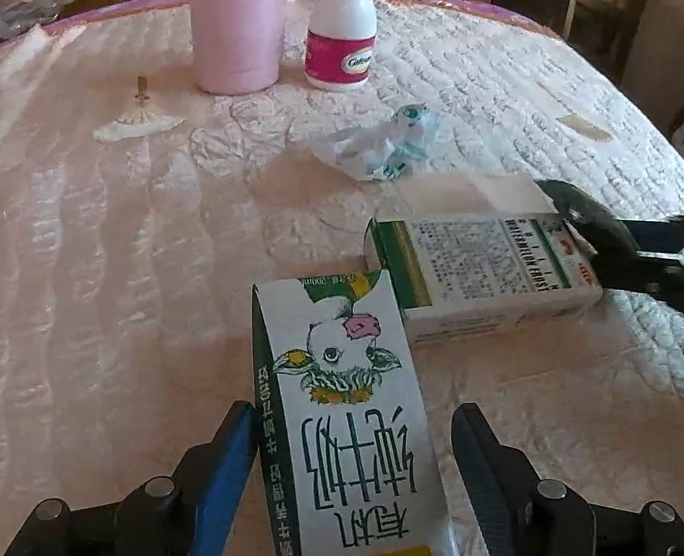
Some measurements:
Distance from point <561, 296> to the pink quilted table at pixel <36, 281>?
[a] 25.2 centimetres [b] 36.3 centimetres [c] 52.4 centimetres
a
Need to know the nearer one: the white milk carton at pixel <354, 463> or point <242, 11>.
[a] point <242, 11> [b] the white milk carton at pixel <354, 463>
b
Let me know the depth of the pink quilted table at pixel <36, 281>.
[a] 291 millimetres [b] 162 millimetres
b
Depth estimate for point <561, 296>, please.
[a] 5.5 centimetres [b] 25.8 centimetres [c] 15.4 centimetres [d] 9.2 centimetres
c
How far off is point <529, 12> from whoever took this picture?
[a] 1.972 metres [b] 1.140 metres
b
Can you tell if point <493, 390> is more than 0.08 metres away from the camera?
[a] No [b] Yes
b
